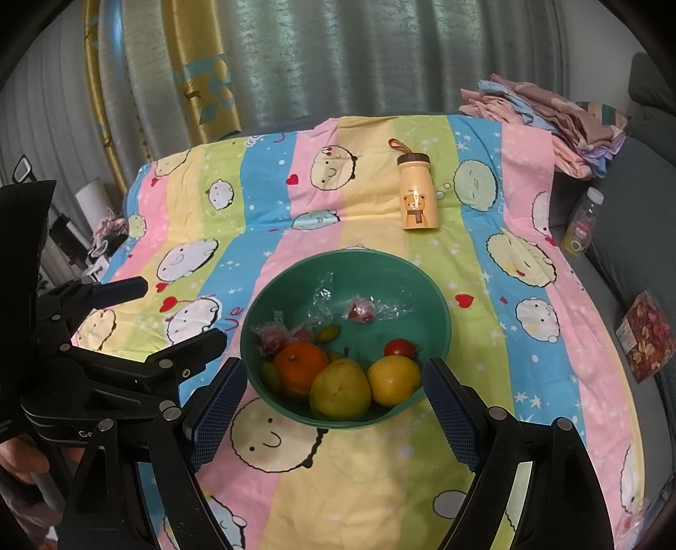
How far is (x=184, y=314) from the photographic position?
39.3 centimetres

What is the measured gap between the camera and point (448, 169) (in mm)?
443

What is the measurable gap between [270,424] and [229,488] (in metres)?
0.09

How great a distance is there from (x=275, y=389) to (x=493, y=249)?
42.3 centimetres

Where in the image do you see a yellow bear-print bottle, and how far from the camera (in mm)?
[418, 195], 416 mm

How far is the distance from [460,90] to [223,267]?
3.300 ft

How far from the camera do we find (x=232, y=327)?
0.36 meters

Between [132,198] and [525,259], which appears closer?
[525,259]

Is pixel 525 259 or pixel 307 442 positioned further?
pixel 525 259

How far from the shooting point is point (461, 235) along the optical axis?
17.35 inches

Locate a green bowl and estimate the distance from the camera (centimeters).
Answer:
(439,313), 24.0 centimeters

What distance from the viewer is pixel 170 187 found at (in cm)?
55.7

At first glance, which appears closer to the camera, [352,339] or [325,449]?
[325,449]

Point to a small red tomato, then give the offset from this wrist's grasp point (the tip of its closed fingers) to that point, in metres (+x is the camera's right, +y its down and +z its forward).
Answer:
[399, 347], offset (0.068, 0.026, 0.141)

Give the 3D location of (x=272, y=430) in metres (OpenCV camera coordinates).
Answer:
(-0.067, 0.150, 0.244)

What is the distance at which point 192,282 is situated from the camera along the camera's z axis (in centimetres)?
45.2

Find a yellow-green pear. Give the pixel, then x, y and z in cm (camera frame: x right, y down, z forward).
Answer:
[340,389], at (0.4, 8.1, 20.1)

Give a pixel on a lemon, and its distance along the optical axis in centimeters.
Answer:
[393, 379], 21.8 centimeters

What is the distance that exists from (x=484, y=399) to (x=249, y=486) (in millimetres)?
264

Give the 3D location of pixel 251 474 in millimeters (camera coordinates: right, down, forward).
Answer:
(-86, 189, 207)

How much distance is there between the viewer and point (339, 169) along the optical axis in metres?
0.48

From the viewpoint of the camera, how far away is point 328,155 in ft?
1.53
